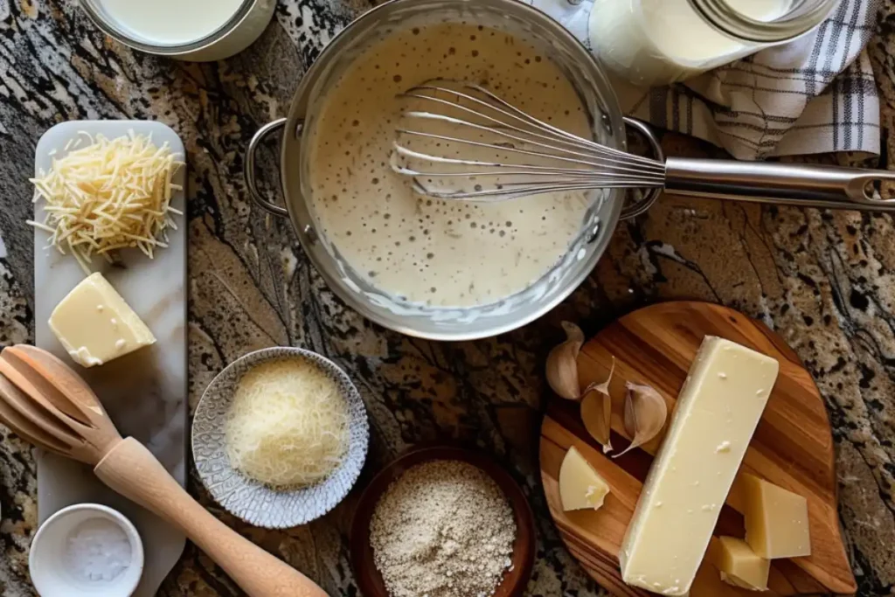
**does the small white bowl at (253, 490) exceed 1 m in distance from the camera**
No.

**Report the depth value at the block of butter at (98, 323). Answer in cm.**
71.5 cm or so.

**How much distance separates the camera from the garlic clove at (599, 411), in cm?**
The camera is 72.2 cm from the garlic clove at (599, 411).

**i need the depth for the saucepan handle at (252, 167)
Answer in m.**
Close to 0.681 m.

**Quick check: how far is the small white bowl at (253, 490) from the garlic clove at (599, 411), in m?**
Best guess: 0.208 m.

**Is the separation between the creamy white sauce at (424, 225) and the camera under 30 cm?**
No.

